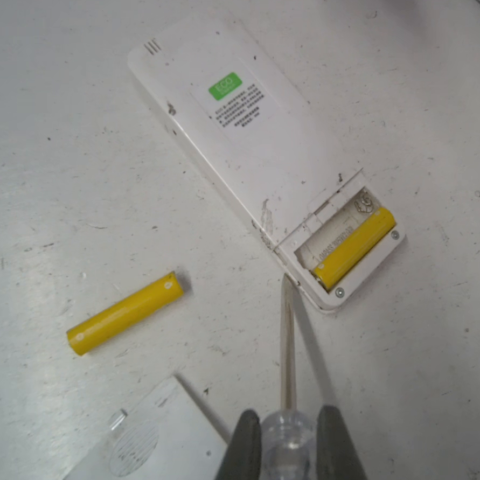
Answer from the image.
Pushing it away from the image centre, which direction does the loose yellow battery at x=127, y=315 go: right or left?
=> Left.
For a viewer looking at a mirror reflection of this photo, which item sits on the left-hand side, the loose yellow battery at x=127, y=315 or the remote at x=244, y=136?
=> The remote.
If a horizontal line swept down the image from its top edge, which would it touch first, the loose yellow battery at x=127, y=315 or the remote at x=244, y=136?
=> The remote.
